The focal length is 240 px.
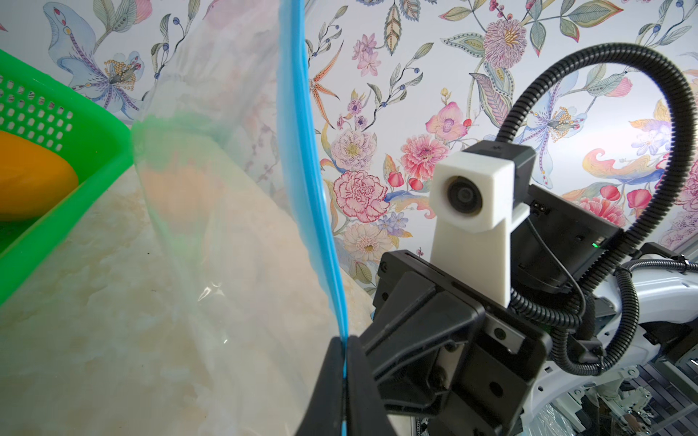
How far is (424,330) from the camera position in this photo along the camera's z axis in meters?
0.120

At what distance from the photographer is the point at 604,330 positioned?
0.215 metres

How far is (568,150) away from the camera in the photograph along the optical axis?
585 millimetres

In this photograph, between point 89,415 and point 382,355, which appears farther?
point 89,415

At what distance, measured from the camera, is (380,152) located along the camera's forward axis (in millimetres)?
658

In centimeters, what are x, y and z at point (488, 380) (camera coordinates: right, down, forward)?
(7.5, 8.3, 12.9)

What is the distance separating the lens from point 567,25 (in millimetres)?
534

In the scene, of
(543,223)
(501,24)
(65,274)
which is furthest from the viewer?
(501,24)

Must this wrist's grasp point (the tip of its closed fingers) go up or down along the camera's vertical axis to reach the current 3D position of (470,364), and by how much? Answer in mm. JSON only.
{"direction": "down", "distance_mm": 28}

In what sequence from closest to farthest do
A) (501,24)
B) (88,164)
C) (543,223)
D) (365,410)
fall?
(365,410) → (543,223) → (88,164) → (501,24)

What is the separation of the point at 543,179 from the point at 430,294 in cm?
65.2

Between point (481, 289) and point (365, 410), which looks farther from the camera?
point (481, 289)

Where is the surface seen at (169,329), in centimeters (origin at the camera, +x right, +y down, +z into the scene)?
(-18.6, 11.6, 25.8)

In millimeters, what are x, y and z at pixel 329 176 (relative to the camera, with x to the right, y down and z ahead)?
(-47, -98, 697)

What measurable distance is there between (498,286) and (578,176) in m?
0.669

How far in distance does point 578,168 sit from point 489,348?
68.3cm

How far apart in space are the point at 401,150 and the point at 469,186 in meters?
0.555

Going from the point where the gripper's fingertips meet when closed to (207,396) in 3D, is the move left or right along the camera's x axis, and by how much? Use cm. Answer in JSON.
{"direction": "left", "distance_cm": 13.5}

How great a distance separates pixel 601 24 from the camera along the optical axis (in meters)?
0.523

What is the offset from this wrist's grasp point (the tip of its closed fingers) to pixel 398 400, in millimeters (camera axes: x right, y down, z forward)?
(26, 36, 24)

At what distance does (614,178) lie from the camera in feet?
1.888

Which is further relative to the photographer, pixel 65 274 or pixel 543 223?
pixel 65 274

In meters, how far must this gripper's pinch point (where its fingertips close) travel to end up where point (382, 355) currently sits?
0.025

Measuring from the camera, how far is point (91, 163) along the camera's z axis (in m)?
0.272

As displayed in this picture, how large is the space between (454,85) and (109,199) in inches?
27.21

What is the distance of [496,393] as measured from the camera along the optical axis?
127 millimetres

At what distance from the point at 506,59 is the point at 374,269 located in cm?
58.4
